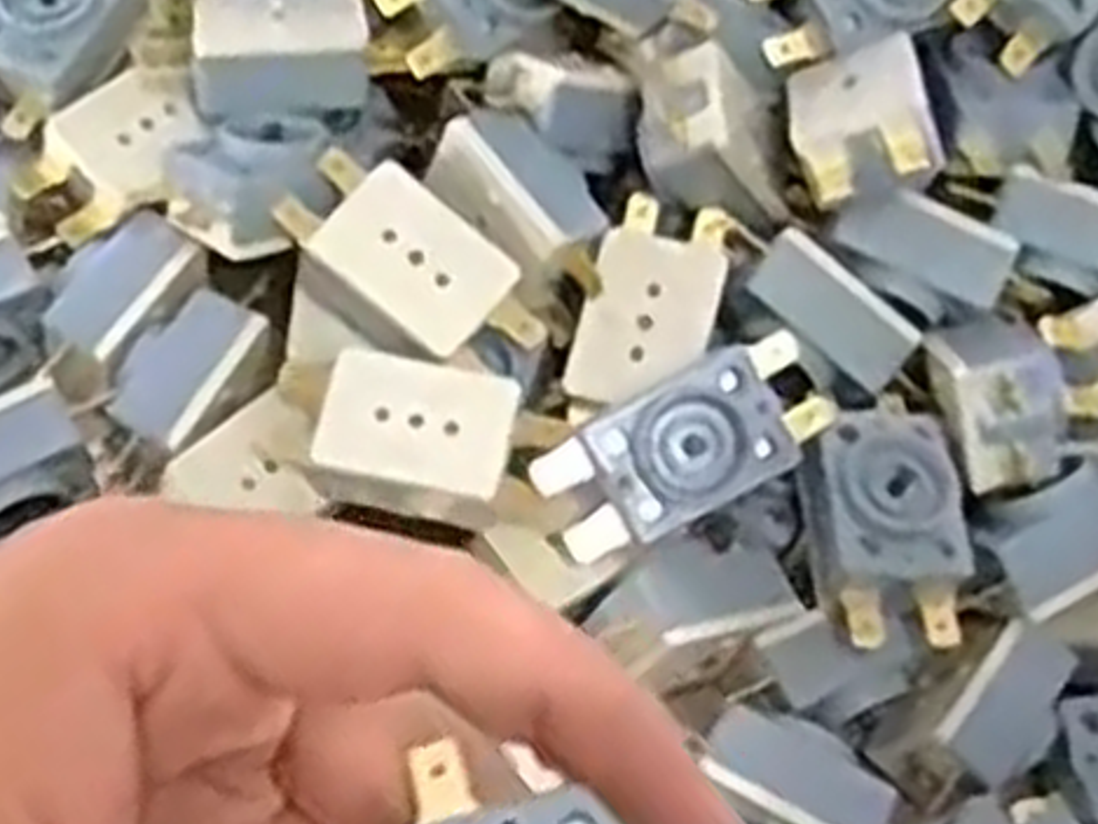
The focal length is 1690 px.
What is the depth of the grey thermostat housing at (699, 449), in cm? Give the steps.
Edge pixels: (565, 549), (830, 401)
Actual size ≈ 5.9 cm
Apparent size = sqrt((830 - 565)^2 + (549 - 401)^2) = 304 px
Distance = focal length * actual size / apparent size = 1690 * 5.9 / 304 = 32.8 cm
